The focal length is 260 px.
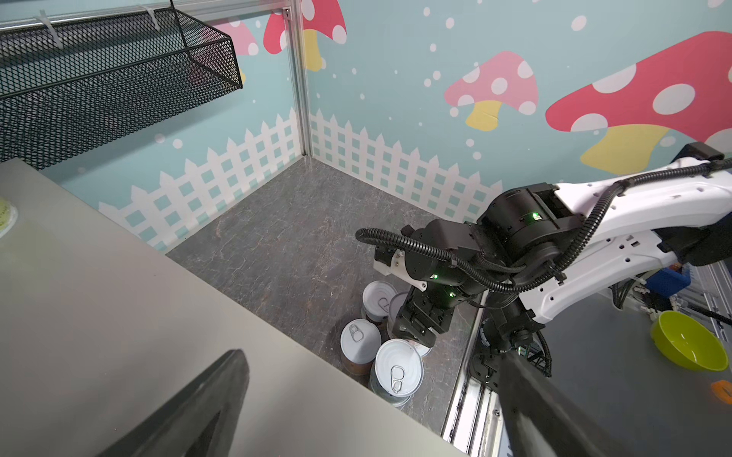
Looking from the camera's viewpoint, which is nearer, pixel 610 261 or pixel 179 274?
pixel 179 274

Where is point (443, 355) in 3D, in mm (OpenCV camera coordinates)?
(147, 259, 523)

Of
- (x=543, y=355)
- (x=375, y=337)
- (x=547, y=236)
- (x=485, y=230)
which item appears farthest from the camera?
(x=543, y=355)

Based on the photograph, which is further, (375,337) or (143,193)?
(143,193)

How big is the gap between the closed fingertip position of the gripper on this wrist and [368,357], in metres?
0.40

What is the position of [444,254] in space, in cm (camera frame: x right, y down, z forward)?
(7.1, 3.1, 24.8)

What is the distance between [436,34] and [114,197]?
0.76 metres

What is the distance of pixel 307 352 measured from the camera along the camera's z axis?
0.586 ft

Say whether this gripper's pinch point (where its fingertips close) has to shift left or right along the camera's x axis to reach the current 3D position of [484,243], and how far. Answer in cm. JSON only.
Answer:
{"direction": "right", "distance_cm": 12.6}

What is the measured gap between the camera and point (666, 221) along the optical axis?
11.00 inches

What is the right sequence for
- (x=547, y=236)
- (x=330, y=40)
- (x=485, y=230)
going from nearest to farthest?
(x=547, y=236)
(x=485, y=230)
(x=330, y=40)

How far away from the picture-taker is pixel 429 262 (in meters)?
0.26

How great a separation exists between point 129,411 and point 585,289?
49.0cm

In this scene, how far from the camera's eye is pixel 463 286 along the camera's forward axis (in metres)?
0.30

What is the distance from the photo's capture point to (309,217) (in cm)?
74.4

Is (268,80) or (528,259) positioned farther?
(268,80)

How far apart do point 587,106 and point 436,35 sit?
33.6cm

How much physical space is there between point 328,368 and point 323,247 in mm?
513

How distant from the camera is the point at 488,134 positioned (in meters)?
0.62

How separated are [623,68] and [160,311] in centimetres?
72.5

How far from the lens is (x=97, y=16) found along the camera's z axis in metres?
0.39

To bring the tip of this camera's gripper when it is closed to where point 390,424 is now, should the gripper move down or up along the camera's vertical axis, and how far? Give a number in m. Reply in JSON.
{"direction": "down", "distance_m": 0.065}

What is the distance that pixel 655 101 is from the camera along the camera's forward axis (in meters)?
0.45

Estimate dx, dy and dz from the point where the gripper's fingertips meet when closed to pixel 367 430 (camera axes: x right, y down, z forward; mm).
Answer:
(-1, 67, 59)

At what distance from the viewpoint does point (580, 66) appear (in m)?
0.47

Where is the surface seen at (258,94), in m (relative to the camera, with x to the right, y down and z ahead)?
(-0.321, -0.335, 0.726)

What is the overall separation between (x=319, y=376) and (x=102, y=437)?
11.9cm
